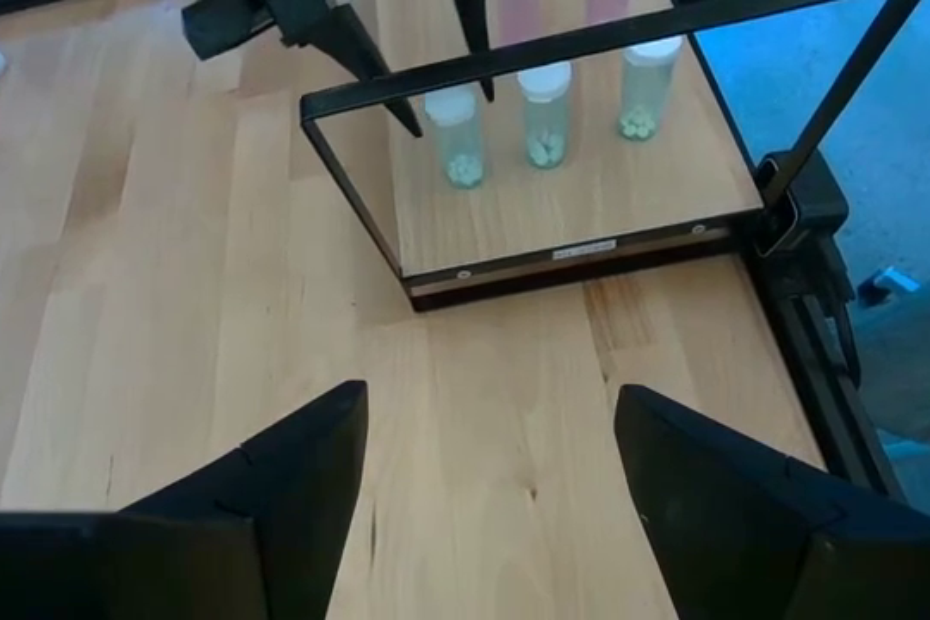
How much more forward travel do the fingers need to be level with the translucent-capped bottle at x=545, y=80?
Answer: 7.8 in.
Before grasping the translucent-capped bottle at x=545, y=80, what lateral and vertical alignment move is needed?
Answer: Right by 1.5 in; up by 2.8 in.
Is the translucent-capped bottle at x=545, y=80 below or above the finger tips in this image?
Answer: Above.
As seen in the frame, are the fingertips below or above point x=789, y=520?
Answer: Above.
